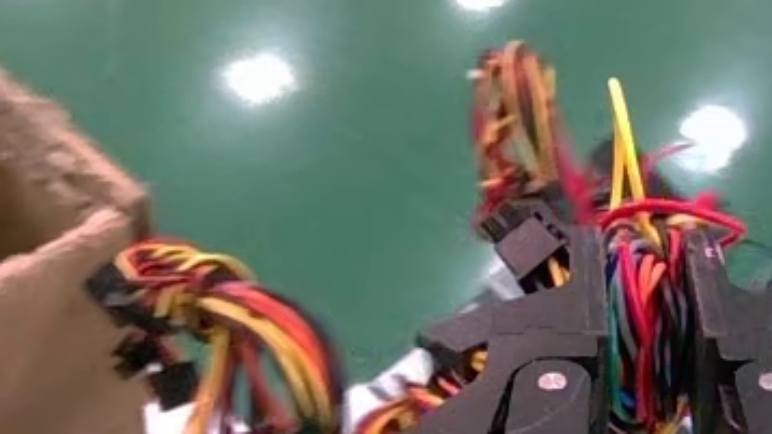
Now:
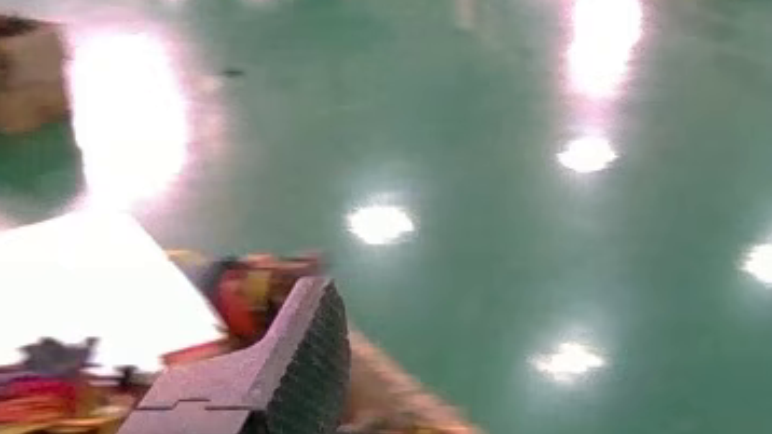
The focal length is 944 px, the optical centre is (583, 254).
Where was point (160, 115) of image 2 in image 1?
out of view
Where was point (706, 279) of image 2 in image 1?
out of view
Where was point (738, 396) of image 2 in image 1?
[421, 115]
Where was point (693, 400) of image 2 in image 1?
[375, 117]
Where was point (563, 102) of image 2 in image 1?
out of view
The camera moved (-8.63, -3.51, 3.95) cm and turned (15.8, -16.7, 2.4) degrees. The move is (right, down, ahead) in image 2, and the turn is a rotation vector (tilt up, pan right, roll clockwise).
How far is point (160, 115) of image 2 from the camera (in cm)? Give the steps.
Same point in image 1: out of view, so can't triangulate
Depth ≈ 314.2 cm
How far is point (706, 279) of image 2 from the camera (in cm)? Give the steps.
Same point in image 1: out of view, so can't triangulate
Depth ≈ 262.4 cm
